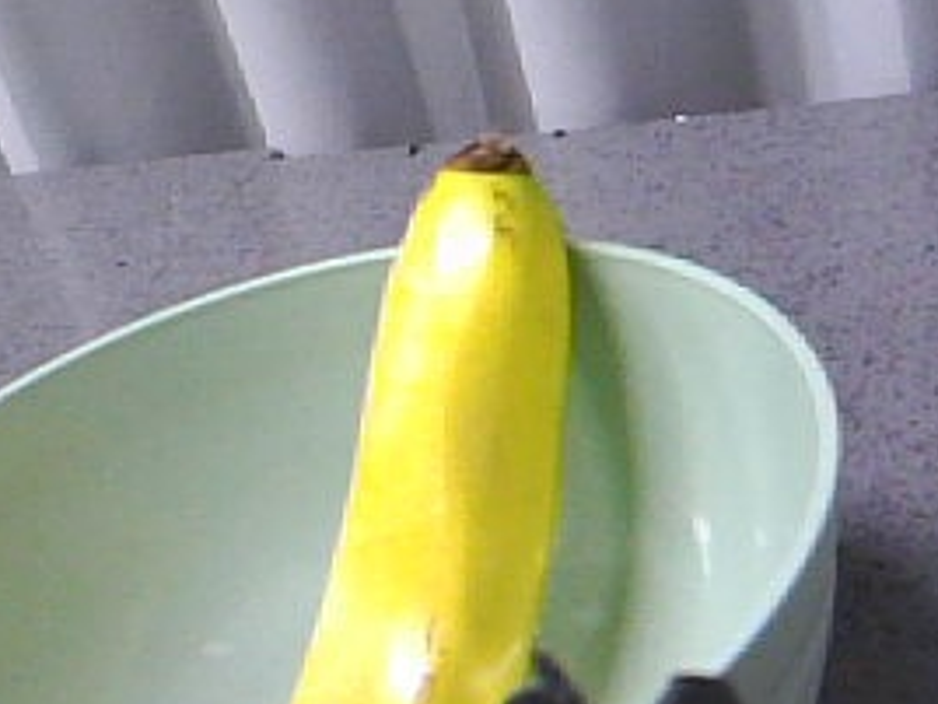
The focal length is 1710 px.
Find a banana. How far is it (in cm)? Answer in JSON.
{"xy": [435, 597], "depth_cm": 33.2}
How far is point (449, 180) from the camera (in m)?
0.354
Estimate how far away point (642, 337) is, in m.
0.357
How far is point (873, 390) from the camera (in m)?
0.472
